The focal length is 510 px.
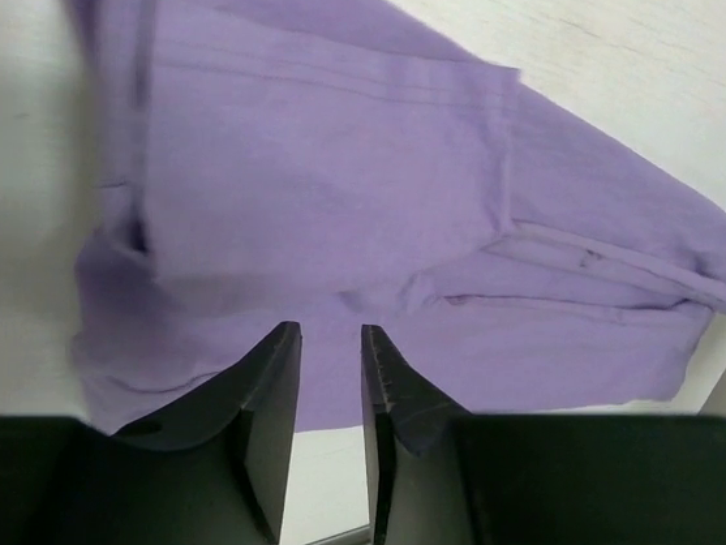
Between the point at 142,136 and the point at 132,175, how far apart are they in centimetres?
1.4

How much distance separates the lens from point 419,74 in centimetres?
24.0

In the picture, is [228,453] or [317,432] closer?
[228,453]

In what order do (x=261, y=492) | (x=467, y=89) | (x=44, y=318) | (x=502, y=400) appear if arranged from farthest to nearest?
(x=502, y=400)
(x=467, y=89)
(x=44, y=318)
(x=261, y=492)

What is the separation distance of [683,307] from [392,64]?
45.1cm

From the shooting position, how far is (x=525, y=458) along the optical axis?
0.108ft

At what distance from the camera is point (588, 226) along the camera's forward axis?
0.375 m

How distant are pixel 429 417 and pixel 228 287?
14.6 centimetres

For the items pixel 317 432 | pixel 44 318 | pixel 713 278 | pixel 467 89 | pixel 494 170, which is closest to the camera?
pixel 44 318

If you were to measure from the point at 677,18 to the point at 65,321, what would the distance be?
0.386 meters

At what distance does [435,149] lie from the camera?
0.855 feet

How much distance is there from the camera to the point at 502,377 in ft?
1.354

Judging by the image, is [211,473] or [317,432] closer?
[211,473]

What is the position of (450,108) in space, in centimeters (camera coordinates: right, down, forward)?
(4.4, -8.2, 25.8)

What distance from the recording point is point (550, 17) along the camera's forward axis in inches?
10.70

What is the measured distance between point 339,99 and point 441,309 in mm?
165

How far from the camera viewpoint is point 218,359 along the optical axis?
0.242m

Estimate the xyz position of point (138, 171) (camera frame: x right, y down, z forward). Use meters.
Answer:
(-0.078, -0.035, 0.175)

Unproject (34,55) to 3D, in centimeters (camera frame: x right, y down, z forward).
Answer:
(-11.0, -7.3, 16.7)

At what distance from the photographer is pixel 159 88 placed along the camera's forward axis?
0.554 feet

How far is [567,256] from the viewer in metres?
0.381

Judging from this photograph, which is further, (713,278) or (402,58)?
(713,278)

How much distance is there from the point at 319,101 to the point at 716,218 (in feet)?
1.371
